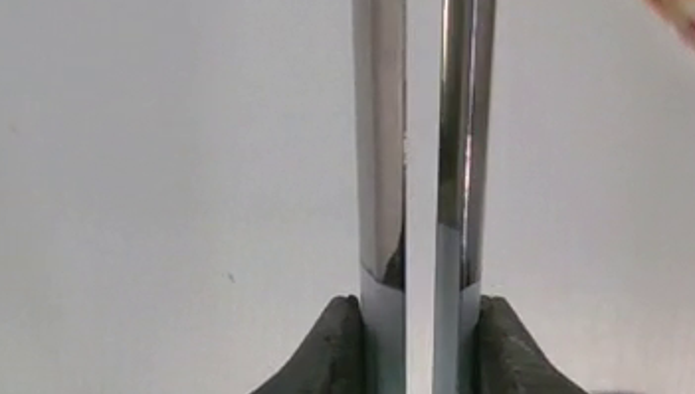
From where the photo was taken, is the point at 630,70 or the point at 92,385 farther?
the point at 92,385

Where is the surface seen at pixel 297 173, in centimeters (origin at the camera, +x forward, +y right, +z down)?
(31.1, -1.7, -0.8)

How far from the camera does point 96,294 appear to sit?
0.326 meters

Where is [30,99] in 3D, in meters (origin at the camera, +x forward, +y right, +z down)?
(0.307, -0.108, -0.033)

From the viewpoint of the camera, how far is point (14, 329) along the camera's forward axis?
331mm

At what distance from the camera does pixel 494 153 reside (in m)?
0.308

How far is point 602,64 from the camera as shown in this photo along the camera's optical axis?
11.69 inches

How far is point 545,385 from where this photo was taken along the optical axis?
9.9cm

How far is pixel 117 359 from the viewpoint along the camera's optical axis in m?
0.334

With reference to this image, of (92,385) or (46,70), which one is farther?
(92,385)

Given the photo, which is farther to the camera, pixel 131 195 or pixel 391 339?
pixel 131 195

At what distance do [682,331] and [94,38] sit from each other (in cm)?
24.4

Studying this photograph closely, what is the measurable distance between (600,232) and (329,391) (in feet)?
0.779

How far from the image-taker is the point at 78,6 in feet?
0.975

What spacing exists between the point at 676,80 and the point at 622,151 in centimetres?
3.2

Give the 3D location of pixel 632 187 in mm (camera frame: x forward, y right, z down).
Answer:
(310, 107, -4)

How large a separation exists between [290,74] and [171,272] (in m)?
0.087

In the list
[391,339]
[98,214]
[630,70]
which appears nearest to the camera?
[391,339]

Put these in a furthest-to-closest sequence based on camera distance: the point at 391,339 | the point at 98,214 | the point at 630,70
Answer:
the point at 98,214 > the point at 630,70 > the point at 391,339

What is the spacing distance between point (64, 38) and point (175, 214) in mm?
71

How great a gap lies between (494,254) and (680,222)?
72 mm

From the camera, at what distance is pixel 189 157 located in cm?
31.1

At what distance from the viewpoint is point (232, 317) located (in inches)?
12.90
